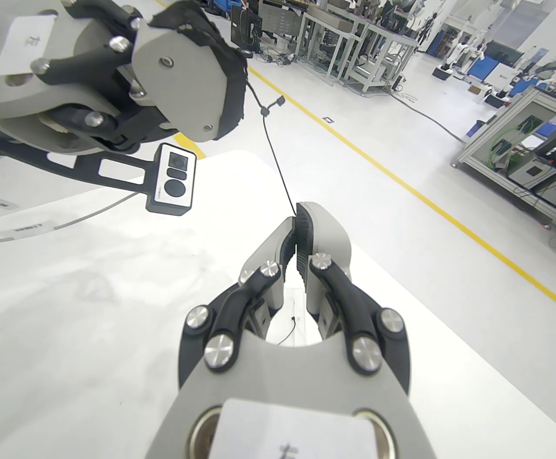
the point at column 472, row 41 z-depth: 13.9ft
sensor-to-point at column 384, row 61 distance: 10.6ft
the point at column 322, row 188 z distance from camera: 5.4ft
true distance the point at column 93, row 64 to the point at column 472, row 41: 22.5ft
the point at column 472, row 44 vs the point at column 364, row 222 farther: The point at column 472, row 44
distance camera to the point at column 446, row 65: 15.5ft
true distance the point at column 384, row 61 to the point at column 364, row 222: 10.7ft
sensor-to-point at column 93, row 64 distance: 0.3ft
